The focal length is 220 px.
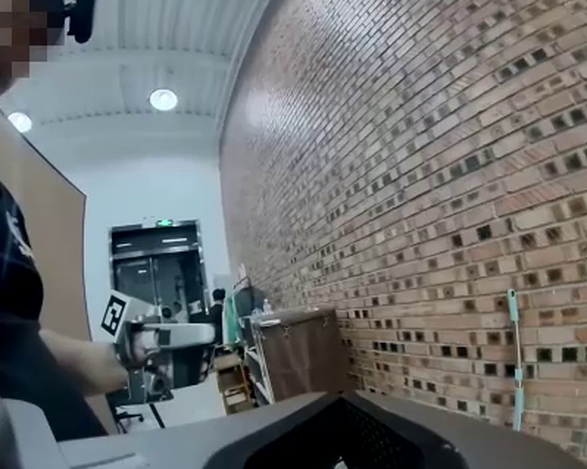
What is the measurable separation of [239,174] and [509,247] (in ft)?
12.151

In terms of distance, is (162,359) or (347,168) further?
(347,168)

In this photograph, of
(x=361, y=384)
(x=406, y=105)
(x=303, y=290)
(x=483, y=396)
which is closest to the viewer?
(x=483, y=396)

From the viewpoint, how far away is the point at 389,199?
0.959 metres

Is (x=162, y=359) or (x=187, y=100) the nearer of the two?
(x=162, y=359)

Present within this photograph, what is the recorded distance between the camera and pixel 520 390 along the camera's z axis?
350 millimetres

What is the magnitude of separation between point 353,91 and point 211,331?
137.4 cm

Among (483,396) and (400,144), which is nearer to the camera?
(483,396)

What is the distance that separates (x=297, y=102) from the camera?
180.1 centimetres

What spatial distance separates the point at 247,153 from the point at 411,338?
3081 millimetres

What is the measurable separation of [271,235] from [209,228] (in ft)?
10.370

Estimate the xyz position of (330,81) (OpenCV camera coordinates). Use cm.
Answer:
(19.9, -102.6, 138.2)

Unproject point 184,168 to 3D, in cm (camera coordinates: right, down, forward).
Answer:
(-261.0, -162.6, 533.1)

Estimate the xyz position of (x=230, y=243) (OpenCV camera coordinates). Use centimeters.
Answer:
(-130.4, 15.9, 465.6)

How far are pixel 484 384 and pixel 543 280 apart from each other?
0.435 m

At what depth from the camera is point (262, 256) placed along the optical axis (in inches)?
105.23

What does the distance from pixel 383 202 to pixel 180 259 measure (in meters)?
4.684

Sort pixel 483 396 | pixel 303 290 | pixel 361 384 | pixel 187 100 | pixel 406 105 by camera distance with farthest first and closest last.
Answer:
pixel 187 100
pixel 303 290
pixel 361 384
pixel 406 105
pixel 483 396

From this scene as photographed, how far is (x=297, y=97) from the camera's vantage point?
179.7 centimetres

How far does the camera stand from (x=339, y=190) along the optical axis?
1300 mm

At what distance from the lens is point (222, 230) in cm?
513.8

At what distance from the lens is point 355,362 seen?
1162 mm

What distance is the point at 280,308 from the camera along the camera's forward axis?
225.4cm
